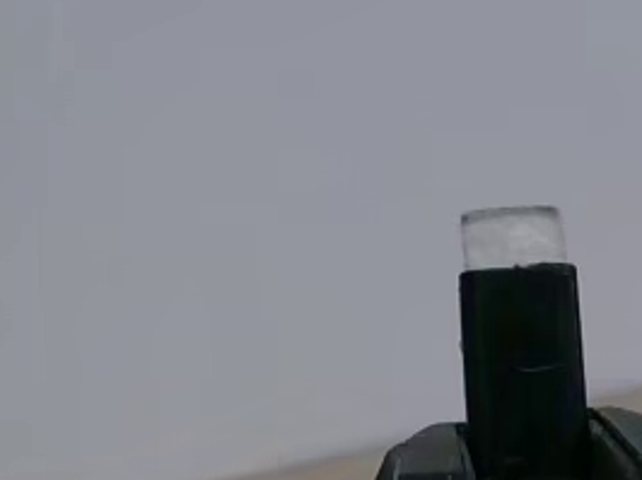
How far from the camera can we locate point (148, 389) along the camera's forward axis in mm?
523

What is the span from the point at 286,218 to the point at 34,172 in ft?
0.41

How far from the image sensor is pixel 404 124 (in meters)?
0.52

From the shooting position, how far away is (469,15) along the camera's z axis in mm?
521

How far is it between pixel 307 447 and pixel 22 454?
15.3 cm

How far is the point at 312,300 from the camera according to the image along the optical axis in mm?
531

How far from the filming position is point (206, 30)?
497 mm

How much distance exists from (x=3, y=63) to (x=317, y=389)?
0.23 metres

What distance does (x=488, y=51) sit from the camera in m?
0.53

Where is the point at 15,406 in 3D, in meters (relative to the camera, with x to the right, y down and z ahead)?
(-0.158, 0.088, 0.511)

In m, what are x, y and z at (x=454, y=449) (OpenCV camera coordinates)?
(0.013, 0.021, 0.091)

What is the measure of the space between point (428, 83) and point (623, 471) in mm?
455

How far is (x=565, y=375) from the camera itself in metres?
0.10

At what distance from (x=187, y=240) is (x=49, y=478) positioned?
150 millimetres

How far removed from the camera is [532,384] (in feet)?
0.32

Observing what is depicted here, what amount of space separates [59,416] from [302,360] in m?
0.13

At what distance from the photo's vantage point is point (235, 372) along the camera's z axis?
530mm

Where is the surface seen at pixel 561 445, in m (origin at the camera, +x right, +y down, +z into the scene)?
(0.025, 0.021, 0.096)
